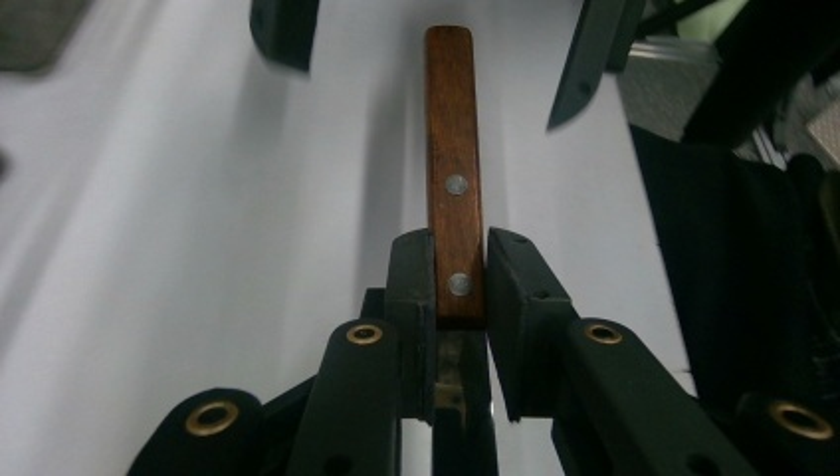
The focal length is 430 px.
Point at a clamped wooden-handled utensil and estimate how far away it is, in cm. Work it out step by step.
Position in the image: (454, 169)
Opposite edges: (429, 178), (478, 176)
Span in pixels = sqrt((478 - 429)**2 + (178 - 176)**2) = 49 px
Real span ~ 1.2 cm
Distance from the camera = focal length * real span / span in pixels = 430 * 1.2 / 49 = 10.5 cm
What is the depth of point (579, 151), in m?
0.199
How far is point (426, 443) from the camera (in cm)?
13.5
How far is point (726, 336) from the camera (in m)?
0.219
